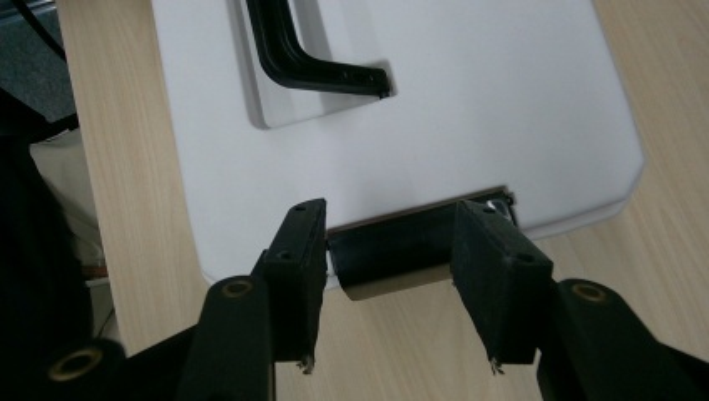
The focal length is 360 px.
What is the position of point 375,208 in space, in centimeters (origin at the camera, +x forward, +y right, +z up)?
(13.7, 0.8, -0.3)

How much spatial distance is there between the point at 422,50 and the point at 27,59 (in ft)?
4.616

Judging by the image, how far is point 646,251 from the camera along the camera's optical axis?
26.3 centimetres

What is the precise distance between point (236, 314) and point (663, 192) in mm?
323

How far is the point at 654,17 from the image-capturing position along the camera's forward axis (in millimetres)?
283

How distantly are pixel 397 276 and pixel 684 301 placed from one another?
252mm

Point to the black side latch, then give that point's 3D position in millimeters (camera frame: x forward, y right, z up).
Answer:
(393,246), at (135, 15, -17)

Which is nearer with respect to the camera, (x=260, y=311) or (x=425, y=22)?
(x=260, y=311)

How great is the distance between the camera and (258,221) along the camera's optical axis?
14.0 centimetres

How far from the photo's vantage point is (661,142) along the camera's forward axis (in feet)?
0.889

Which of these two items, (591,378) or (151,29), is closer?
(591,378)

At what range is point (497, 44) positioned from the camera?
0.142 meters

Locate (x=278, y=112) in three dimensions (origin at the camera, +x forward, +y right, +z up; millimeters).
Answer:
(149, -31, 36)

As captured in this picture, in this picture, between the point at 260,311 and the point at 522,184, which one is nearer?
the point at 260,311

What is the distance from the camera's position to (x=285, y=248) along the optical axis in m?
0.076

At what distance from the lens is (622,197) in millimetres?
132

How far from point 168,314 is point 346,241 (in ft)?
0.720

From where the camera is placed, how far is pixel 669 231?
0.863 feet
